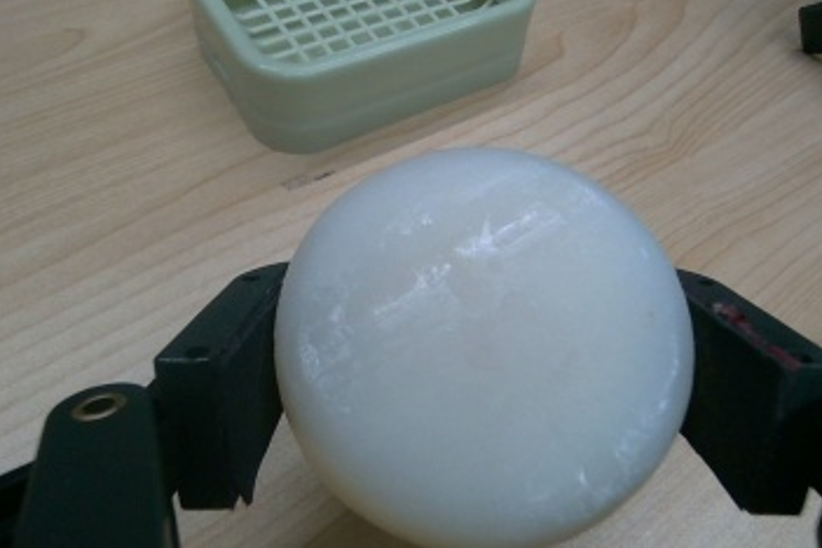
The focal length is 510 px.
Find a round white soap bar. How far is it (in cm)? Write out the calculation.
Position in the image: (483, 333)
Edge pixels: (277, 348), (692, 348)
Span in pixels = 692 - 277 = 415 px
Actual span ≈ 6.0 cm
Distance from the camera = focal length * actual span / span in pixels = 510 * 6.0 / 415 = 7.4 cm
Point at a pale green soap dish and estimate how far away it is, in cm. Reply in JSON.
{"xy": [333, 59], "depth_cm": 16.5}
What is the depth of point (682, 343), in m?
0.074
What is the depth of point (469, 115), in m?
0.205
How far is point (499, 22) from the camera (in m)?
0.190
